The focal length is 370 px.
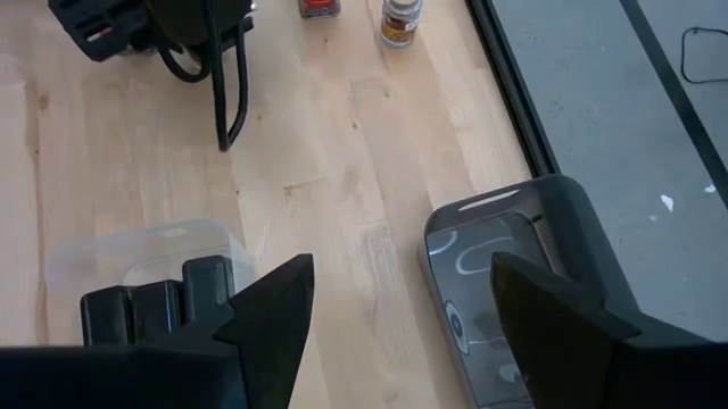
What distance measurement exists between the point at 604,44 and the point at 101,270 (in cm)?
177.4

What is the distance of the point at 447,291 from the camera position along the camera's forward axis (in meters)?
0.350

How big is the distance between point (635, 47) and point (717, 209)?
68.8cm

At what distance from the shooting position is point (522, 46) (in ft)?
4.684

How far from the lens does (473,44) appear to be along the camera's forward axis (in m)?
0.421

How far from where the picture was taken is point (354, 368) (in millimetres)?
331

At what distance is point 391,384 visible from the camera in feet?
1.081

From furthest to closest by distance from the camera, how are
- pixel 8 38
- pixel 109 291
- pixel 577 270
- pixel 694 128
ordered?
pixel 694 128
pixel 8 38
pixel 577 270
pixel 109 291

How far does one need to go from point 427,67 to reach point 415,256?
21.2 cm

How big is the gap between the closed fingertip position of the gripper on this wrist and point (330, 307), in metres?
0.251

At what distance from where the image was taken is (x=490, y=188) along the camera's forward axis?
1.243 ft

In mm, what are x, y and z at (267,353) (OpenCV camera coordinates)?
(-19, 29, 72)

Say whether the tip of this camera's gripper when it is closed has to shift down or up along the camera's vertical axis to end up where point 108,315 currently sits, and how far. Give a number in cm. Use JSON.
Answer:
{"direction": "down", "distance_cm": 5.9}

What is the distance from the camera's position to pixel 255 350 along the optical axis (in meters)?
0.066

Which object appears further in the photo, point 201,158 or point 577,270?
point 201,158

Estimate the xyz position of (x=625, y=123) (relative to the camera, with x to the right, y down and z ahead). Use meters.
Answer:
(0.973, -0.305, 1.357)

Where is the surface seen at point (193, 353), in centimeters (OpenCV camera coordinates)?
(-2.4, 2.1, 5.0)

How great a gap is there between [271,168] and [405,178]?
0.453 feet

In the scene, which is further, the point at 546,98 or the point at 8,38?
the point at 546,98

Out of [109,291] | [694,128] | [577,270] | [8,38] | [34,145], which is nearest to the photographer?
[109,291]

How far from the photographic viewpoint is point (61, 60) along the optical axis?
1.305 ft

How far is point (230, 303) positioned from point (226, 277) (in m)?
0.215

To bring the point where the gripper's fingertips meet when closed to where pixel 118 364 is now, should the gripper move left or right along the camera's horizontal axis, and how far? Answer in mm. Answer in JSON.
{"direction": "left", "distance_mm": 34}

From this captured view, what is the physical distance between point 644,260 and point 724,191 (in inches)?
16.75

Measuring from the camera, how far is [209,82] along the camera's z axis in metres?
0.398

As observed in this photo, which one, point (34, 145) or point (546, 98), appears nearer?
point (34, 145)

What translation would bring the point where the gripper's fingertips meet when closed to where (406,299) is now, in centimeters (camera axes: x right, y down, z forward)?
(2.9, 7.2, 23.9)
